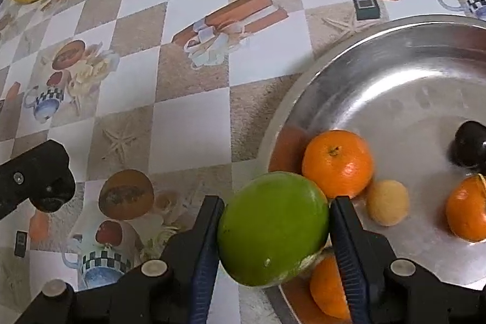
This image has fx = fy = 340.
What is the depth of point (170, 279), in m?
0.075
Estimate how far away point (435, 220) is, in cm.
18.0
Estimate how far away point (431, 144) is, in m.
0.201
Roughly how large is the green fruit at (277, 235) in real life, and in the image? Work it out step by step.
True size ~ 3.3 cm
Edge pixels: (242, 188), (302, 269)
Apparent size = sqrt((302 - 242)**2 + (269 - 188)**2) = 101 px
